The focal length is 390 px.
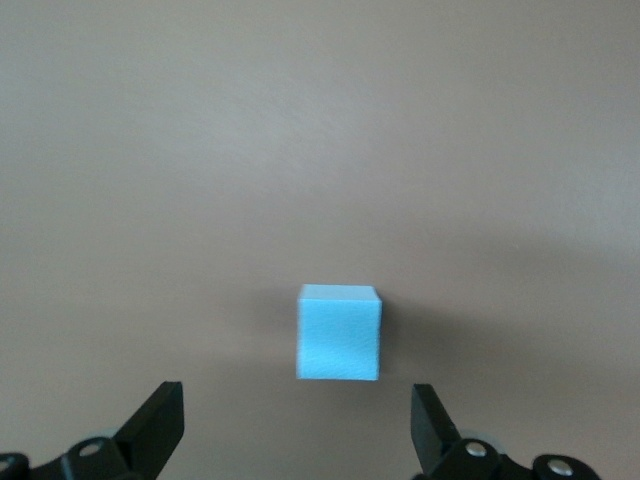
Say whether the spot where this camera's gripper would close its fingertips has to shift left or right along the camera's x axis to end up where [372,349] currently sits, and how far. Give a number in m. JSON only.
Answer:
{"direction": "right", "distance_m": 0.046}

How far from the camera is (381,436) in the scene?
350mm

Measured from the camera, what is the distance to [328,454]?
354 millimetres

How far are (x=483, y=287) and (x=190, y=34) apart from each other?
329 millimetres

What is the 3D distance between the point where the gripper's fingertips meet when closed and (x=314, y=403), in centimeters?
20.3

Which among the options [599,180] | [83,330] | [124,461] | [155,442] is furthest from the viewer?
[83,330]

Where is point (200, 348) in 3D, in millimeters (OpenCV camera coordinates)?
(-110, 93, 346)

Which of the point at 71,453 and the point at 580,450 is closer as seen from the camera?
the point at 71,453

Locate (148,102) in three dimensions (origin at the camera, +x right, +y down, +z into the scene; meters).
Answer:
(-0.148, -0.121, 0.327)

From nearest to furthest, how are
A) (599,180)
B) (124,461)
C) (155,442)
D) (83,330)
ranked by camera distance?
(124,461)
(155,442)
(599,180)
(83,330)

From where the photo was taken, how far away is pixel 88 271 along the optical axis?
34.2 centimetres

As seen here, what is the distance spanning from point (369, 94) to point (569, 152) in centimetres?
17.6

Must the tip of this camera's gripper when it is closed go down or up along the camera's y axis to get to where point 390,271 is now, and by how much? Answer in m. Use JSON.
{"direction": "up", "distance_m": 0.039}

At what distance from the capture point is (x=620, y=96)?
0.319m

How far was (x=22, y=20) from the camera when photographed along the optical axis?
0.322 metres

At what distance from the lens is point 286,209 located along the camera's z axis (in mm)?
334

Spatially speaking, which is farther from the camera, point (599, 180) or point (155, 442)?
point (599, 180)

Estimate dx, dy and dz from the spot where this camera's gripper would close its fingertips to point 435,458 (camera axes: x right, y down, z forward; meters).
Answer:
(0.044, 0.002, -0.048)

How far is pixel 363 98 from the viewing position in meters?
0.324

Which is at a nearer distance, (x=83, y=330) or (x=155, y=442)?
(x=155, y=442)

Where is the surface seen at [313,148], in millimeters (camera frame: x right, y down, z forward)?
(-8, -81, 328)

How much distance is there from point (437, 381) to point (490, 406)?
54mm

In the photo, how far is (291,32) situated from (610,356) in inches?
15.48

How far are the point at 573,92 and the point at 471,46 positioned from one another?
0.306ft

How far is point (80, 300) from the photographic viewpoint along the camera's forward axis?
344 millimetres

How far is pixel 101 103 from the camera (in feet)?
1.075

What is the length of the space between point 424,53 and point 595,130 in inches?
6.20
